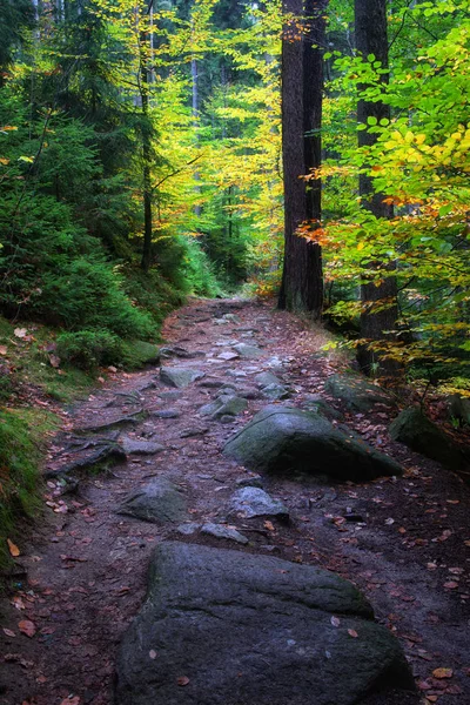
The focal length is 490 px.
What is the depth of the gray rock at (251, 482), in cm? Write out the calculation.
Edges: (236, 480), (263, 483)
Physical size ≈ 26.1 cm
Apparent size = √((263 - 236)² + (483 - 480)²) = 27 px
Distance from the camera = focal length × physical size / apparent size = 490 × 26.1 / 27 = 473.7 cm
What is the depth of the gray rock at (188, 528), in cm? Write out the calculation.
Edges: (176, 528), (199, 528)
Physical size ≈ 17.7 cm
Apparent size = 199 - 176 = 23 px
Distance from the camera = focal length × physical size / apparent size = 490 × 17.7 / 23 = 377.1 cm
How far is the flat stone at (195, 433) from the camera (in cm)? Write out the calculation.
Edges: (180, 434), (208, 430)
Physical size ≈ 34.1 cm
Apparent size = √((208 - 180)² + (434 - 430)²) = 28 px
Distance from the camera = focal length × physical size / apparent size = 490 × 34.1 / 28 = 596.8 cm
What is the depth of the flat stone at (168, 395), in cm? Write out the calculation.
Edges: (157, 395), (182, 392)
Physical size ≈ 35.8 cm
Apparent size = √((182 - 157)² + (395 - 392)²) = 25 px
Distance from the camera = focal length × physical size / apparent size = 490 × 35.8 / 25 = 701.7 cm
